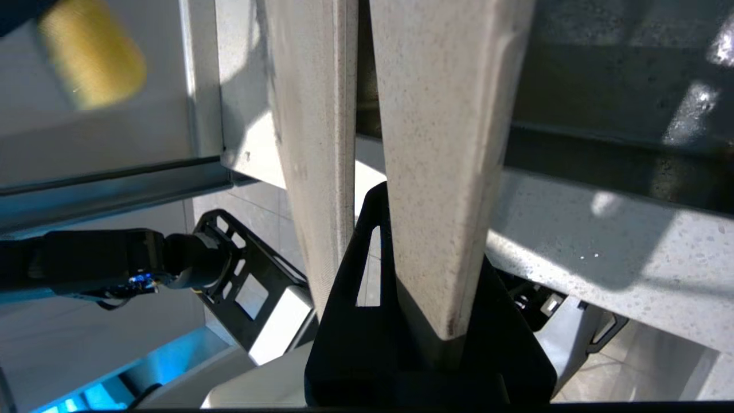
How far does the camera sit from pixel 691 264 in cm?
27.1

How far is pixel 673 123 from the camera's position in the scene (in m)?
0.419

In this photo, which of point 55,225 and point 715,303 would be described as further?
point 55,225

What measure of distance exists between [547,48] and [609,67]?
77 mm

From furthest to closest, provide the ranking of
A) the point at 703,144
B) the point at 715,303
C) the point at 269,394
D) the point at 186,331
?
the point at 186,331, the point at 703,144, the point at 269,394, the point at 715,303

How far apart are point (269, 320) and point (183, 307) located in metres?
2.543

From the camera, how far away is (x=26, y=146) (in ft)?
1.552

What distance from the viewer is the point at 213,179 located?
2.203 feet

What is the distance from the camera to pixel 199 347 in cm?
286.2

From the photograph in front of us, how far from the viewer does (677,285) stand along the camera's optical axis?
0.279 metres

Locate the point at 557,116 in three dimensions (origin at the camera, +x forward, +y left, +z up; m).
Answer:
(0.486, -0.253, 0.120)

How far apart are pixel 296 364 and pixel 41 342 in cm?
260.8

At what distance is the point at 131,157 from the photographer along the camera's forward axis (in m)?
0.562

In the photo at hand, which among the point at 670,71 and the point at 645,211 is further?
the point at 670,71

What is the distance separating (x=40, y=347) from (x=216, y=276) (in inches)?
94.36

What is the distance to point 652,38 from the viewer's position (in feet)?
1.348

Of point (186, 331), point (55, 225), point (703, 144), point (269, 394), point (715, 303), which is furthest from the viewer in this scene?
point (186, 331)

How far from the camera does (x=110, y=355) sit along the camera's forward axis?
2.486 m

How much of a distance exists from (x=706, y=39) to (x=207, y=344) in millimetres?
3134

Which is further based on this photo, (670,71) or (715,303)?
(670,71)

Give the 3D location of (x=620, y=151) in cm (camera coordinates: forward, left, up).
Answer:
(42.0, -29.1, 6.4)

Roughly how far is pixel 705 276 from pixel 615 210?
0.074 metres

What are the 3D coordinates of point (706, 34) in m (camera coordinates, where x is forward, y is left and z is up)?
(0.386, -0.358, 0.182)
